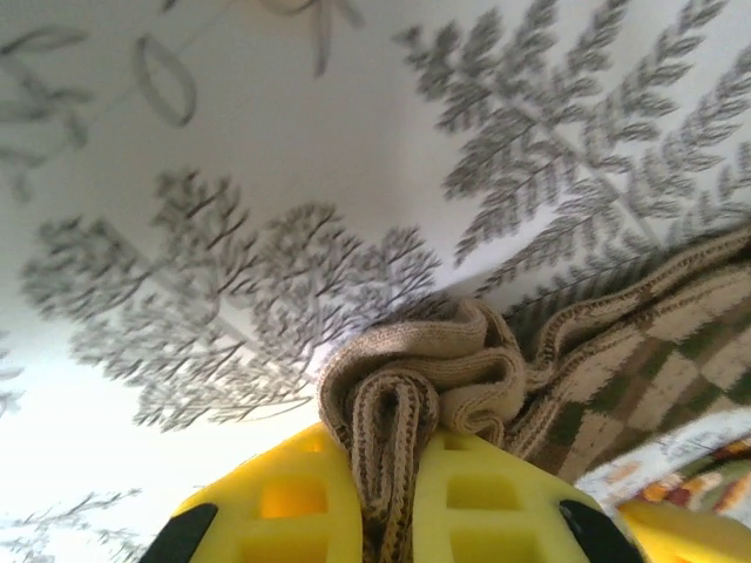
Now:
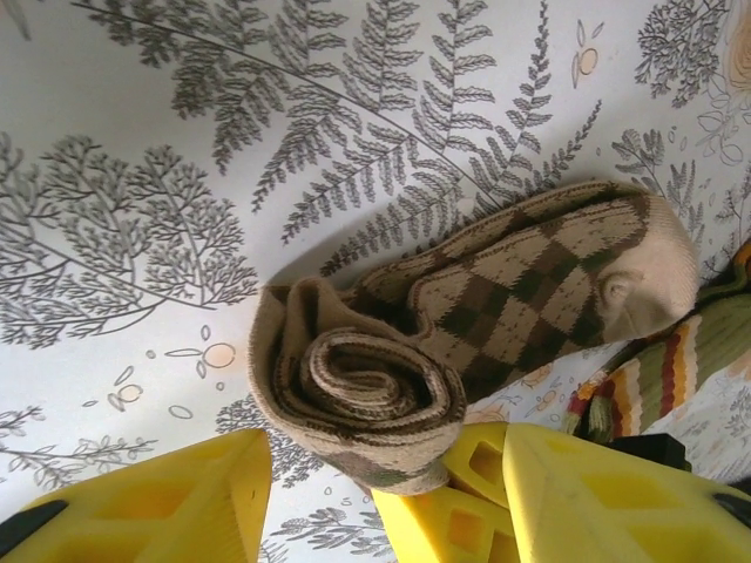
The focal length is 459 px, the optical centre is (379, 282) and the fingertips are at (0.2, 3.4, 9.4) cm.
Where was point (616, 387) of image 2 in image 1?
[692, 497]
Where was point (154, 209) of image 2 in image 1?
[363, 297]
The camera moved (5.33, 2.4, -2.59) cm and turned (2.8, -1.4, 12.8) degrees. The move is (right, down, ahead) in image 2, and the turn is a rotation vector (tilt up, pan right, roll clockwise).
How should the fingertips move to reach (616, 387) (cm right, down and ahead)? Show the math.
Same point in image 1: (692, 497)
Lens distortion: small
With the camera's turn undone = (692, 497) rotated by (-2.8, 1.4, -12.8) degrees = (760, 449)
Parallax in x = 760 - 616 = 144 px
Pixels from centre = 760 - 379 = 381 px
Depth = (focal length * move right - pixels from centre * move ahead) / parallax = (459 * 5.33 - 381 * (-2.59)) / 144 = (2446.47 - (-986.79)) / 144 = 3433.26 / 144 = 23.8 cm
Right of the camera: about 12.4 cm
Down from the camera: about 5.6 cm
From the fingertips = (right, down, depth) - fingertips = (12.4, 5.6, 23.8) - (0.2, 3.4, 9.4) = (12.2, 2.2, 14.4) cm
Would the fingertips close on that exact spot? no
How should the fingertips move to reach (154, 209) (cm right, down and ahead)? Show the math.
Same point in image 1: (363, 297)
Lens distortion: small
With the camera's turn undone = (363, 297) rotated by (-2.8, 1.4, -12.8) degrees = (380, 321)
Parallax in x = 380 - 154 = 226 px
Pixels from centre = 380 - 379 = 1 px
Depth = (focal length * move right - pixels from centre * move ahead) / parallax = (459 * 5.33 - 1 * (-2.59)) / 226 = (2446.47 - (-2.59)) / 226 = 2449.06 / 226 = 10.8 cm
Right of the camera = (x - centre x) * depth / focal length = (154 - 379) * 10.8 / 459 = -5.3 cm
Down from the camera = (y - centre y) * depth / focal length = (209 - 282) * 10.8 / 459 = -1.7 cm
From the fingertips = (right, down, depth) - fingertips = (-5.3, -1.7, 10.8) - (0.2, 3.4, 9.4) = (-5.5, -5.1, 1.4) cm
Would the fingertips close on that exact spot? no
